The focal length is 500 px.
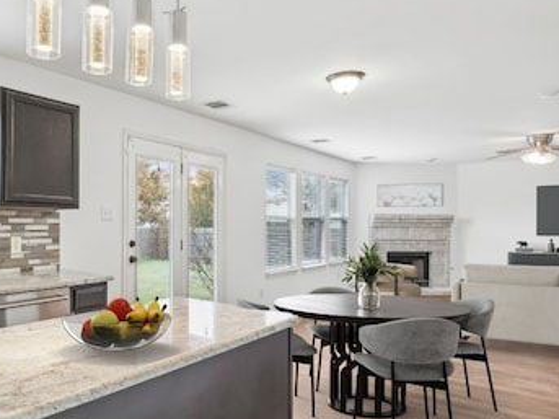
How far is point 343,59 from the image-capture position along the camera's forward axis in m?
3.94

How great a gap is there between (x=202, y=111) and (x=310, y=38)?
6.80ft

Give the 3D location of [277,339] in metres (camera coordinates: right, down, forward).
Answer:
(-0.02, 0.54, 2.09)

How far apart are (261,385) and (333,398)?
1.93 metres

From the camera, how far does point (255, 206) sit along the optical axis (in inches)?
256

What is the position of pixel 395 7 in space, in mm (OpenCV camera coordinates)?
(621, -1137, 3091)

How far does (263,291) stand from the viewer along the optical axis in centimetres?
660

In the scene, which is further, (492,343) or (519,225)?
(519,225)

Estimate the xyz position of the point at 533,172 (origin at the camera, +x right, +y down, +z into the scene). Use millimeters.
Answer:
(4295, -625, 9864)

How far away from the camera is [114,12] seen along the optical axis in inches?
113

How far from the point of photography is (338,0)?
2.95 meters

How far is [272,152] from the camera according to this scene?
22.9 feet

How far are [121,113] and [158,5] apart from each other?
1.81 meters

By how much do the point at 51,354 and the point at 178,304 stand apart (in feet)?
3.02

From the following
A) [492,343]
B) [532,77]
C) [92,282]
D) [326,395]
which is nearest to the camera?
[92,282]

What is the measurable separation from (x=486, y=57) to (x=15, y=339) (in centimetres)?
377

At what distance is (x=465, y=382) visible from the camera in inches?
170

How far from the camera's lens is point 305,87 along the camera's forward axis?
4.63 meters

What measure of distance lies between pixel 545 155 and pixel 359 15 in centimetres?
489

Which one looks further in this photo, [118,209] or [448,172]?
[448,172]

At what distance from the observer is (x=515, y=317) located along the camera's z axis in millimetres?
5652

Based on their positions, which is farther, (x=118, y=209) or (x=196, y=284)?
(x=196, y=284)

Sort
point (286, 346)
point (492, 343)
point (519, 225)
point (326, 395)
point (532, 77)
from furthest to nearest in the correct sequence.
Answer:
point (519, 225)
point (492, 343)
point (532, 77)
point (326, 395)
point (286, 346)
